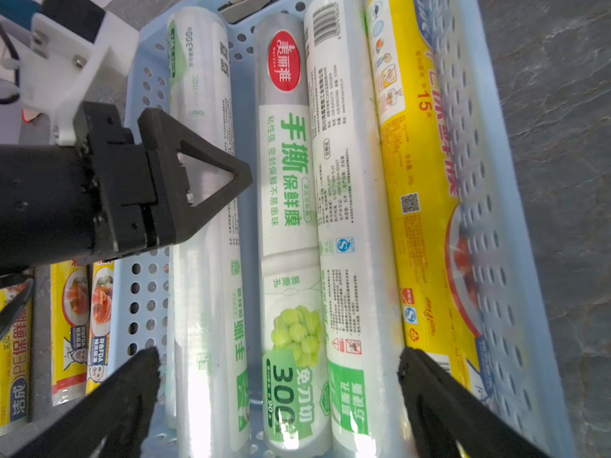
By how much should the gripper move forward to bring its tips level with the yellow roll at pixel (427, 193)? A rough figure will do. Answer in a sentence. The yellow roll at pixel (427, 193) lies ahead of the gripper tips, along the gripper axis, by 8 cm.
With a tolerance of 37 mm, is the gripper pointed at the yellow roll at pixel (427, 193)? no
